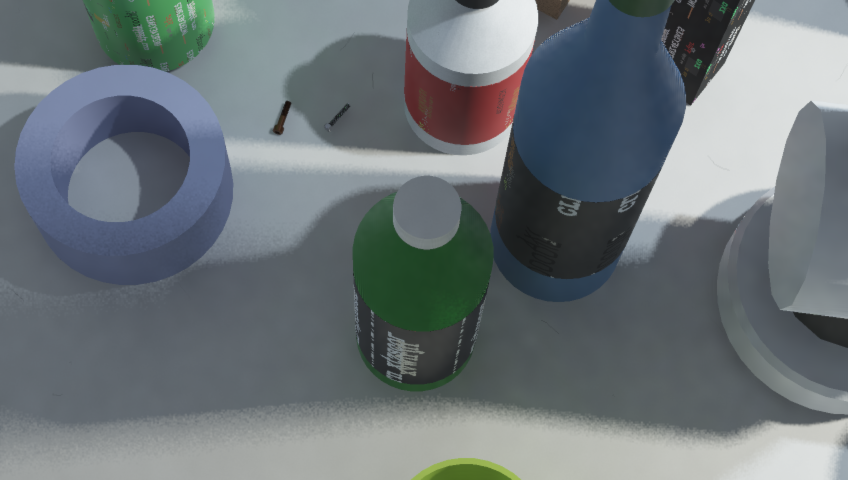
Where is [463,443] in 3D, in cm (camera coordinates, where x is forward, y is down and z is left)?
(78.8, 11.1, -2.2)

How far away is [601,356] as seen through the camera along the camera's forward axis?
80.8 cm

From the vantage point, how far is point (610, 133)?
0.628 meters

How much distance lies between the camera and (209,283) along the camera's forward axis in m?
0.816

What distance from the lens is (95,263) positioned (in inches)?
30.85

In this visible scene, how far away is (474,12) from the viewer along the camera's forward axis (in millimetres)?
732

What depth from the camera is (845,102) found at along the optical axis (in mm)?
869

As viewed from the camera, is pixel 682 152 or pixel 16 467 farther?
pixel 682 152

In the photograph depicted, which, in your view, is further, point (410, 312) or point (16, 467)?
point (16, 467)

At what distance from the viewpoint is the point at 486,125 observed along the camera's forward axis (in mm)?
815

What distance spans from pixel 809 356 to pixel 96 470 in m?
0.388

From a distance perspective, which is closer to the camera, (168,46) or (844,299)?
(844,299)

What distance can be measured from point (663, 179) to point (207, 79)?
277 mm

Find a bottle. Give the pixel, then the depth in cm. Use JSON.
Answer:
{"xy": [420, 284], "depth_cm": 66.0}

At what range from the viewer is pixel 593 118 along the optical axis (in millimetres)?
624

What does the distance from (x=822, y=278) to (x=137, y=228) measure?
1.167 feet

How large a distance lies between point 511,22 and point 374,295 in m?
0.169

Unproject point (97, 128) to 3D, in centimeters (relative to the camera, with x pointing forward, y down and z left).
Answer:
(82.8, -6.4, 18.8)
